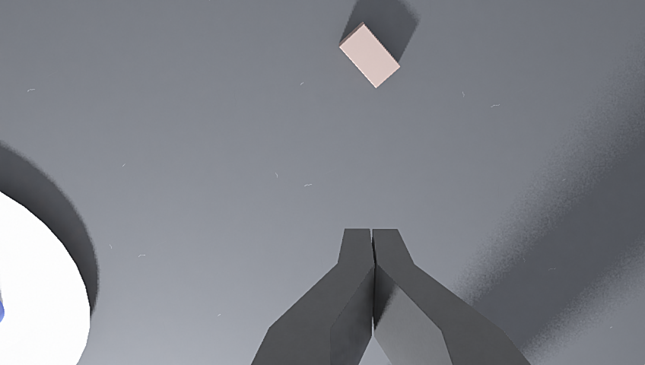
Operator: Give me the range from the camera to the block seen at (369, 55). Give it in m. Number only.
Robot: 0.402
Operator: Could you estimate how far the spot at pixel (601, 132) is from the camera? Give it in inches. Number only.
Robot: 17.2
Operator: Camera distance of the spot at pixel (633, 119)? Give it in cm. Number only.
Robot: 43.4
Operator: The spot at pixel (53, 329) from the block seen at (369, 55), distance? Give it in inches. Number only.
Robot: 14.8
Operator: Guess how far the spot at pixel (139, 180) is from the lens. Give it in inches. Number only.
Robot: 18.0
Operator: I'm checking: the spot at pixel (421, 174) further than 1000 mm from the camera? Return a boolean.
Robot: false
